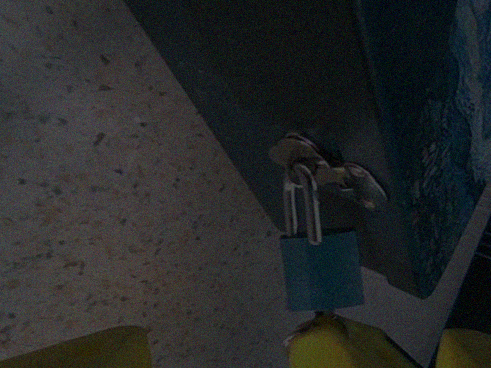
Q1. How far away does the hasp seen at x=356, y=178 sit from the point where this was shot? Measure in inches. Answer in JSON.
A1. {"result_in": 5.0}

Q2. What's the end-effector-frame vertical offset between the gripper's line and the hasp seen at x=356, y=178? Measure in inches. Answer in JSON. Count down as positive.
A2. {"down_in": -0.6}

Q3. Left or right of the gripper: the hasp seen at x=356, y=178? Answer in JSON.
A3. {"result": "right"}

